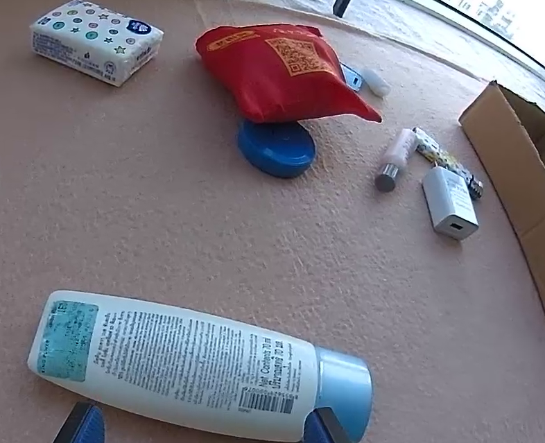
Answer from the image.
Q: the depth at the spot at <410, 403>? [inches]
A: Approx. 8.4 in
Q: From the spot at <19, 267>, how far is the spot at <261, 433>? [inches]
A: Approx. 5.1 in
Q: Let me know the depth of the spot at <122, 180>. [inches]
A: Approx. 8.5 in
Q: Between the spot at <122, 11> and the spot at <437, 91>, which is further from where the shot was taken?
A: The spot at <437, 91>
Q: Is the spot at <261, 433> farther from the camera than the spot at <233, 119>?
A: No
Q: Tell me how far into the scene the spot at <19, 267> sits, measured from the camera. [inches]
A: Approx. 6.6 in
Q: how far is it the spot at <122, 11> to the spot at <437, 91>
[inches]
A: Approx. 13.6 in
Q: Find the distance between the spot at <410, 403> and the spot at <122, 180>. [inches]
A: Approx. 7.8 in
